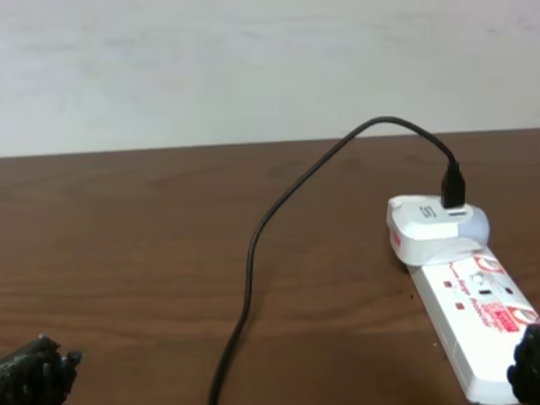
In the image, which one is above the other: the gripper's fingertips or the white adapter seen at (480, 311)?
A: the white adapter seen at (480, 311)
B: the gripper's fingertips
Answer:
A
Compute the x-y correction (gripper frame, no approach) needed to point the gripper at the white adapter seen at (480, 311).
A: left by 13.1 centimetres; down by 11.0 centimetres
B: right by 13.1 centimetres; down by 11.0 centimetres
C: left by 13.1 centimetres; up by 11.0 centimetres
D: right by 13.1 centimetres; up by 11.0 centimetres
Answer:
B
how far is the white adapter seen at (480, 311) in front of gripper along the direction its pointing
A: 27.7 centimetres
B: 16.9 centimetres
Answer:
B
